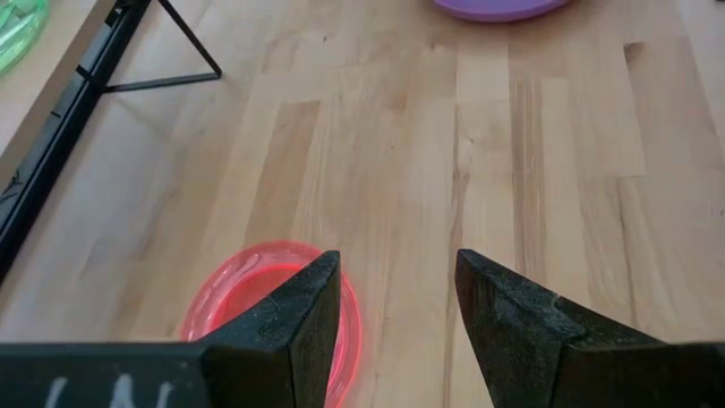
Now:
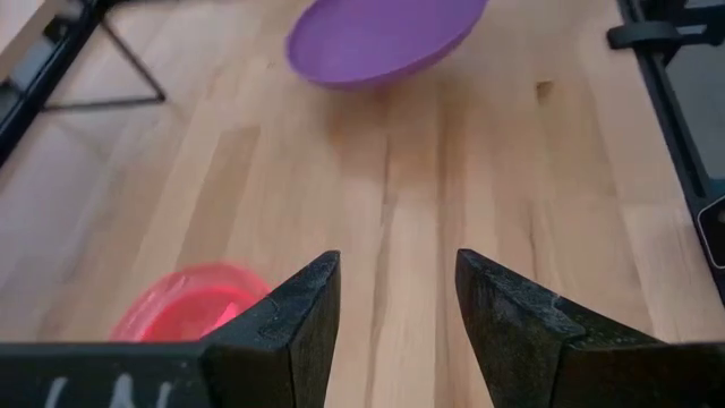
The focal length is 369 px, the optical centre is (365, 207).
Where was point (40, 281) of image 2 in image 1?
[118, 256]
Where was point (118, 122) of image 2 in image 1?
[177, 101]
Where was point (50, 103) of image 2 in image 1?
[111, 84]
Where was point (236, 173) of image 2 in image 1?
[297, 150]
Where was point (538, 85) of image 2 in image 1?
[627, 47]
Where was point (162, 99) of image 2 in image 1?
[219, 74]
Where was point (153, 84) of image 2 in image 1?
[208, 59]
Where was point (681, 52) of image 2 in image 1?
out of view
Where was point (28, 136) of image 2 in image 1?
[95, 117]
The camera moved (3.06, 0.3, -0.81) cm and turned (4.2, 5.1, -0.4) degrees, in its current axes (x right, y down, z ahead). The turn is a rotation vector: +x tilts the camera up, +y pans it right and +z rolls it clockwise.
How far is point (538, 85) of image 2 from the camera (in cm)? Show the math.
Match in image 1: (627, 47)
Lens distortion: small
Corrected for the turn = (627, 47) rotated by (-4.2, -5.1, 0.4) degrees = (575, 88)
Parallax in x = 575 - 538 = 37 px
Pixels from centre = 575 - 365 = 210 px
Depth = (focal length × move right - pixels from centre × move ahead) / parallax = (369 × 3.06 - 210 × (-0.81)) / 37 = (1129.14 - (-170.1)) / 37 = 1299.24 / 37 = 35.1 cm
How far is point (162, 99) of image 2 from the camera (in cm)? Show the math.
Match in image 1: (219, 74)
Lens distortion: small
Corrected for the turn = (219, 74) rotated by (-4.2, -5.1, 0.4) degrees = (184, 98)
Parallax in x = 184 - 162 = 22 px
Pixels from centre = 184 - 365 = -181 px
Depth = (focal length × move right - pixels from centre × move ahead) / parallax = (369 × 3.06 - (-181) × (-0.81)) / 22 = (1129.14 - 146.61) / 22 = 982.53 / 22 = 44.7 cm
